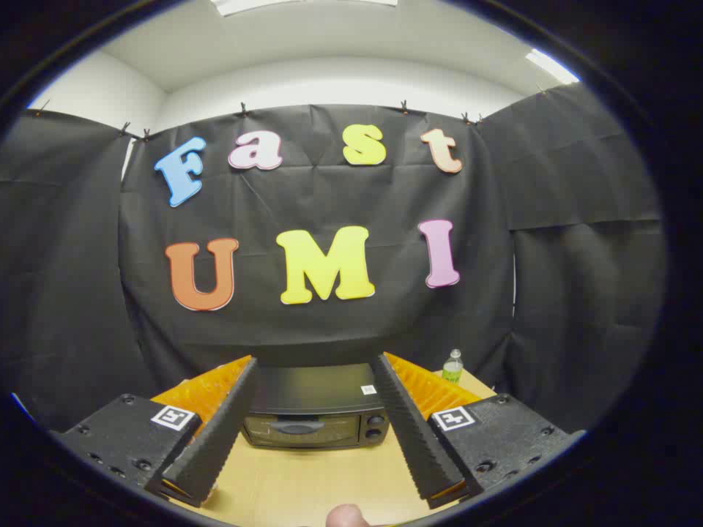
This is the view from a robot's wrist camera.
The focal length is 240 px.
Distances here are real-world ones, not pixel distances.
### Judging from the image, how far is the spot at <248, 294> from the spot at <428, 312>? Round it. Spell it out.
seventy-one centimetres

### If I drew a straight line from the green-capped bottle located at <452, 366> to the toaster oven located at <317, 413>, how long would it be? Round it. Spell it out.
forty-one centimetres

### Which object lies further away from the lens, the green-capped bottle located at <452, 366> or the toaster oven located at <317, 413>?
the green-capped bottle

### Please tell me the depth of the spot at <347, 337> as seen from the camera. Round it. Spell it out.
eighty-four centimetres

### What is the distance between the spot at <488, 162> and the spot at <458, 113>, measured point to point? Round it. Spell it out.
forty-nine centimetres

